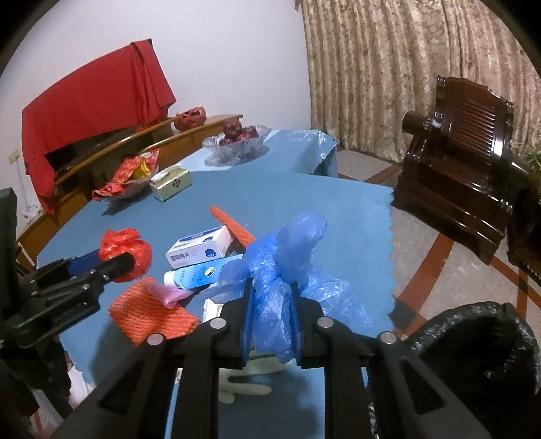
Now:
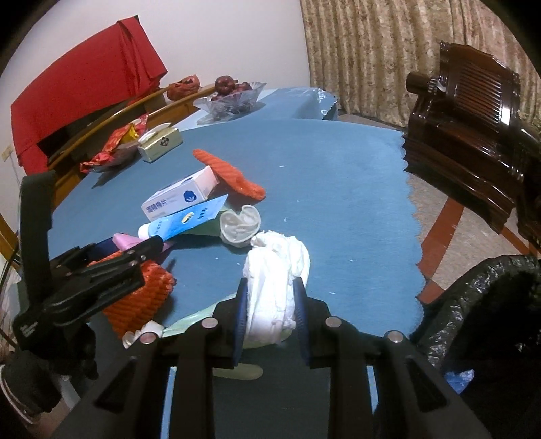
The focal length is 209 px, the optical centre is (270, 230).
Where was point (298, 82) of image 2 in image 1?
[299, 115]
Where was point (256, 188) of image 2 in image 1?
hidden
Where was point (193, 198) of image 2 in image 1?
[214, 254]
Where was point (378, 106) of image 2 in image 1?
[376, 142]
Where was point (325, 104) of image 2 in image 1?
[325, 148]
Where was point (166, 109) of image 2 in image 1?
[173, 140]
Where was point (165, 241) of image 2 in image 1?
[189, 289]
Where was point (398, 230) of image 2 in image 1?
[377, 286]
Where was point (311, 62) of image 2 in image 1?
[313, 96]
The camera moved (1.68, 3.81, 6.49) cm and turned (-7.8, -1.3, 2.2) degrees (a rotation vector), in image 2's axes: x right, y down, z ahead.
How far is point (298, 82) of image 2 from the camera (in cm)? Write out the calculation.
Match in image 1: (299, 115)
Lens distortion: too large to triangulate
Depth: about 196.5 cm
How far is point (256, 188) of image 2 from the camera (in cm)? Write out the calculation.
Match in image 1: hidden, so can't triangulate
Depth: about 26.3 cm
